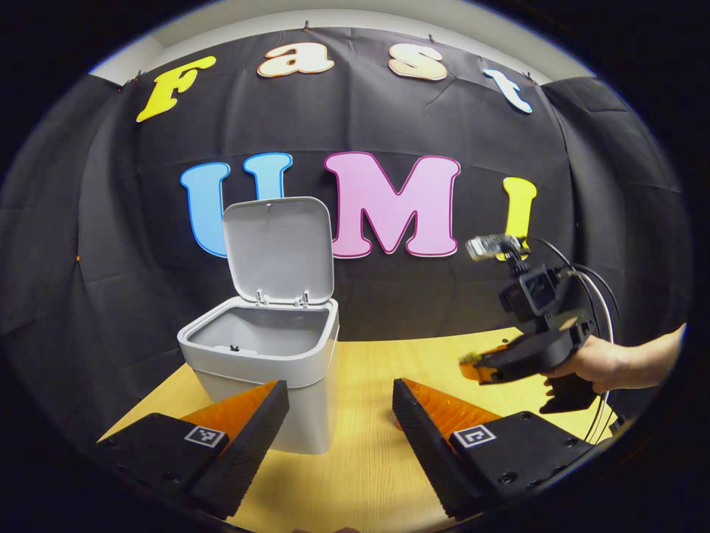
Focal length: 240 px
Tell me the distance from the viewpoint to the surface at [381, 169]. Round it. ~21 in
Depth to the surface at [228, 119], please. Round it. ~18 in
Of the two, the surface at [416, 143] and the surface at [311, 255], which is closest to the camera? the surface at [311, 255]
How far does the surface at [463, 346] sit from the surface at [228, 119]? Round it. ~42 in
Is the camera more than 50 in away from the surface at [299, 115]? True or false? false
Let me know the depth of the surface at [463, 346]. Round it. ~27 in
Work out how far the surface at [453, 309] is from the camera's viewpoint. Round it. ~28 in
